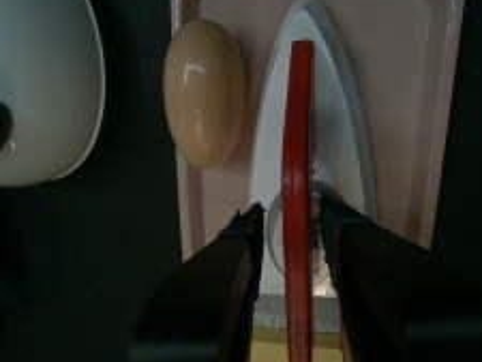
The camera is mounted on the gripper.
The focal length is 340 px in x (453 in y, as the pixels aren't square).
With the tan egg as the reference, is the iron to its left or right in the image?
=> Right.
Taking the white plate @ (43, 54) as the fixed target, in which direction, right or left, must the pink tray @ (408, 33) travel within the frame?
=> Left.
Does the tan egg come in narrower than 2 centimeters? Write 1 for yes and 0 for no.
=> 0
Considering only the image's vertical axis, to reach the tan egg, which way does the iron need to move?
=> Up.
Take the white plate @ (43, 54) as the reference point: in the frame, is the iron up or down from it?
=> Down.
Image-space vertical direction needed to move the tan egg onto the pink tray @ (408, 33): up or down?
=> Up.
